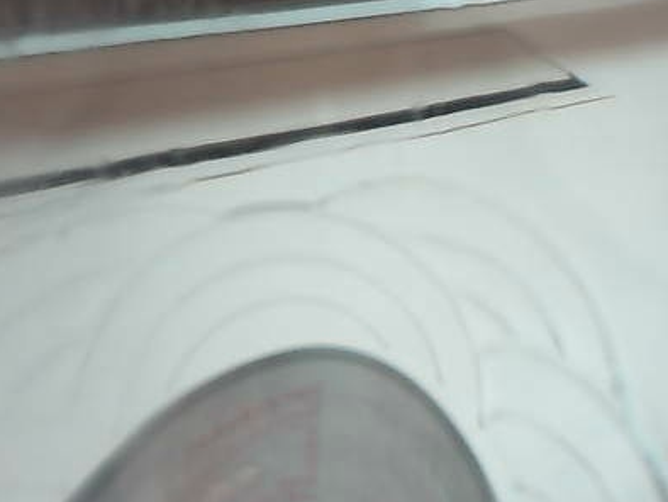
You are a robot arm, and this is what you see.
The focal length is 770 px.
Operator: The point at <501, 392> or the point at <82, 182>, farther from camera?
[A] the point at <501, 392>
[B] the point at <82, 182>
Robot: [B] the point at <82, 182>
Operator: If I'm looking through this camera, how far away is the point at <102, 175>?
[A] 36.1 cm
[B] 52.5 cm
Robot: [A] 36.1 cm
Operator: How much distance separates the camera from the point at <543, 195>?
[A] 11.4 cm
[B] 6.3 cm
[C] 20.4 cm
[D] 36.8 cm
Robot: [D] 36.8 cm
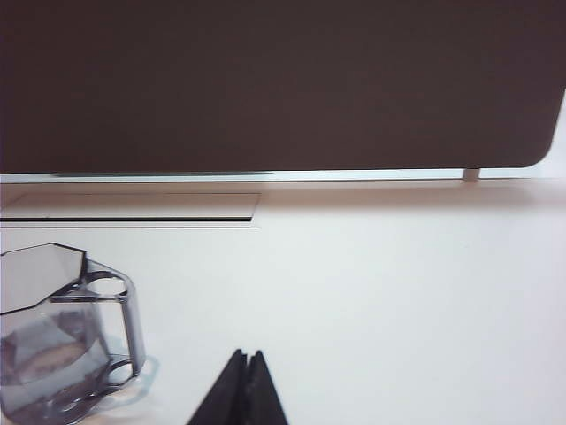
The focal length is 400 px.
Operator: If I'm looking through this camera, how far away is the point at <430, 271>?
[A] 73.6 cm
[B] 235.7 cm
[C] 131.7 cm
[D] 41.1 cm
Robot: [D] 41.1 cm
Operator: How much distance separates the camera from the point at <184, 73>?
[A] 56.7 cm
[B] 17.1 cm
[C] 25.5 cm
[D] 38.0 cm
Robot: [A] 56.7 cm
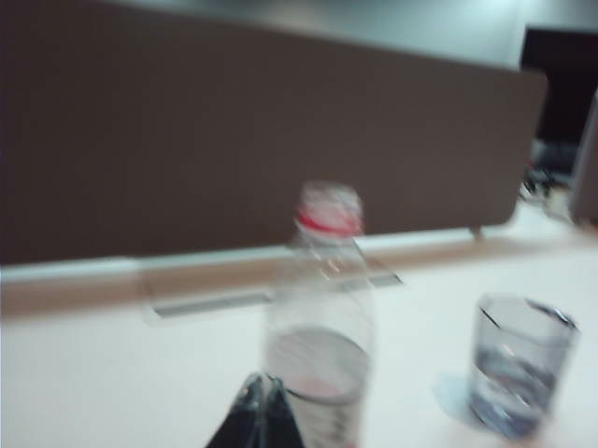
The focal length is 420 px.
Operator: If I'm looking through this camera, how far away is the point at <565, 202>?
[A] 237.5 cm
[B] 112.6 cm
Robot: [B] 112.6 cm
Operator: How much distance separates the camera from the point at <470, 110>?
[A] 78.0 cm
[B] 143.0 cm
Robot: [A] 78.0 cm
